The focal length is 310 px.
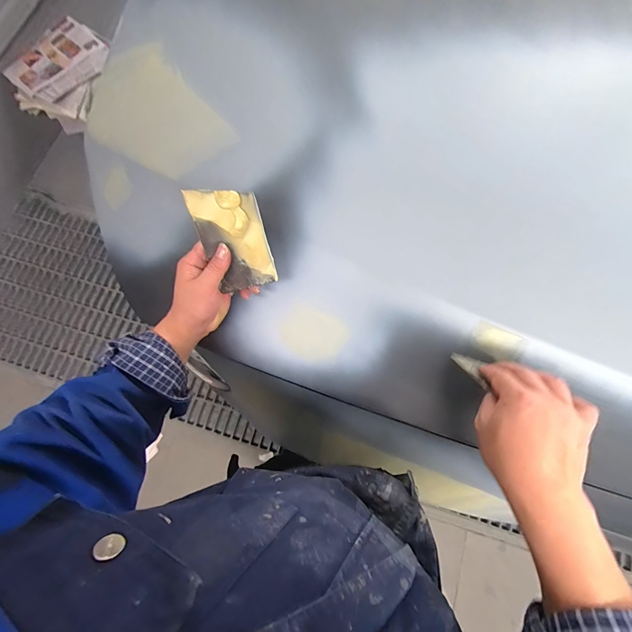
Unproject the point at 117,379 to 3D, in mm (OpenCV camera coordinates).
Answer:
(-213, 68, 334)

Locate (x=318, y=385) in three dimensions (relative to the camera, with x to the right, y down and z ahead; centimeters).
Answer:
(0.3, 9.0, 40.5)

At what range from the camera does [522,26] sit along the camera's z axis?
0.43 meters

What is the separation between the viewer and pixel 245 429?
1289 millimetres

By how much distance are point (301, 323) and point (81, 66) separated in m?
1.54

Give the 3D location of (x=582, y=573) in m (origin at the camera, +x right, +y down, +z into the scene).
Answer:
(0.185, 0.179, 0.215)

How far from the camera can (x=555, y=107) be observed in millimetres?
440

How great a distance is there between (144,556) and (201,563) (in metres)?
0.03

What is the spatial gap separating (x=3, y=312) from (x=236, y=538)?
65.27 inches

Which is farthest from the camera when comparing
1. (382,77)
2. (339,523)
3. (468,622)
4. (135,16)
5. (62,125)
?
(62,125)

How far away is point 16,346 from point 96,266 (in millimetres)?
443

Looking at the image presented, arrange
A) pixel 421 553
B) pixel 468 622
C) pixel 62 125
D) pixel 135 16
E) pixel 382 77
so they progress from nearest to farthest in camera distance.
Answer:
pixel 421 553
pixel 382 77
pixel 135 16
pixel 468 622
pixel 62 125

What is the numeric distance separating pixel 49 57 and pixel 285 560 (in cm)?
170.5

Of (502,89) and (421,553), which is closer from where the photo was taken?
(421,553)

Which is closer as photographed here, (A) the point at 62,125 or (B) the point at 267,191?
(B) the point at 267,191

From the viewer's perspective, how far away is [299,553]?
213 mm

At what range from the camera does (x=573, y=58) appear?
1.407 feet

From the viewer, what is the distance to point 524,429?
10.18 inches

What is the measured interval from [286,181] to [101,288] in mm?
1375

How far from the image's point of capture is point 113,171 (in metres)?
0.48

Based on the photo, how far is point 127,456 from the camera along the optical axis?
343mm

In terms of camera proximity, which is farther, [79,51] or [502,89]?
[79,51]

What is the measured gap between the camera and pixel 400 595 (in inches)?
8.28
